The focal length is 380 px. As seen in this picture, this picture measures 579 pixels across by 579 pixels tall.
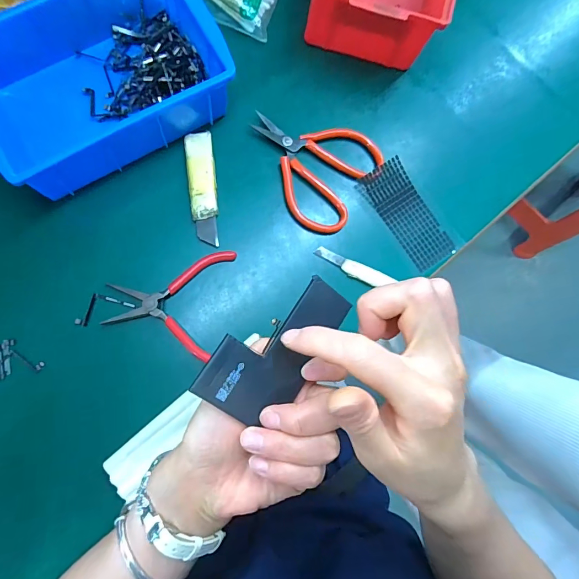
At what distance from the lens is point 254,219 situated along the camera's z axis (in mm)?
361

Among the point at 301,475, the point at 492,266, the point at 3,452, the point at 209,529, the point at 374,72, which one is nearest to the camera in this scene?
the point at 301,475

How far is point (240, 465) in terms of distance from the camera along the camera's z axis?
22.6cm

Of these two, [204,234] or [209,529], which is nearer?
[209,529]

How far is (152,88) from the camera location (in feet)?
1.10

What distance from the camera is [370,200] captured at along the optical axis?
37.0 cm

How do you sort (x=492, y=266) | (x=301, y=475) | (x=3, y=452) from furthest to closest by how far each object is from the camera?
(x=492, y=266) > (x=3, y=452) > (x=301, y=475)

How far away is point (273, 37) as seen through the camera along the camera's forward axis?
1.220ft

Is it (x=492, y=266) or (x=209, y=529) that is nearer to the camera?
(x=209, y=529)

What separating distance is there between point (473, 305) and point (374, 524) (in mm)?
1270

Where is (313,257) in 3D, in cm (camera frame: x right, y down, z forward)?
(2.1, -3.0, 35.8)

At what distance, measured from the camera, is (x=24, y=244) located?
32.7cm

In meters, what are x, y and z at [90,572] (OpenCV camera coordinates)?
(-0.135, 0.191, 0.249)

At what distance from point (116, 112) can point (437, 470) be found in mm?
371

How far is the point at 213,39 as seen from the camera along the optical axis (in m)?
0.30

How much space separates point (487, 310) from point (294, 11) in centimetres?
131.0

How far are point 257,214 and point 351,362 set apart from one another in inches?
8.32

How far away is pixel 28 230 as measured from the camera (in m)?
0.33

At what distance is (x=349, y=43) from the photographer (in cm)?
37.5

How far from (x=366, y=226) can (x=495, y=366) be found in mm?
395

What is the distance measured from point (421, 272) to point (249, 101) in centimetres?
22.9

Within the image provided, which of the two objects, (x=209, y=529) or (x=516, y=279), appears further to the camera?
(x=516, y=279)

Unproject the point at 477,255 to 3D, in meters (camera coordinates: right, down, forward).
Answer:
(0.606, -0.111, 1.310)
